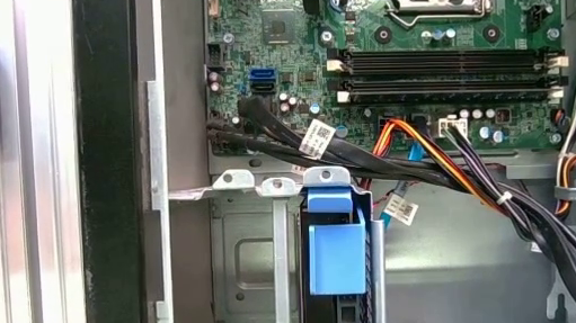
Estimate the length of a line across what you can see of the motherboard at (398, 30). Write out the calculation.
Real size ≈ 24.4 cm
Edges: (207, 30), (560, 30)
Apparent size = 560 - 207 = 353 px
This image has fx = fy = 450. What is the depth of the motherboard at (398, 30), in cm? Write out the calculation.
Distance from the camera = focal length * real size / apparent size = 450 * 24.4 / 353 = 31.1 cm
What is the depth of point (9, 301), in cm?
32.0
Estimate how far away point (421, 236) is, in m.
0.33
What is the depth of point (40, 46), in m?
0.32
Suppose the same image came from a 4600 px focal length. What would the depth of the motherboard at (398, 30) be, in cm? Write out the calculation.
Distance from the camera = focal length * real size / apparent size = 4600 * 24.4 / 353 = 318.0 cm
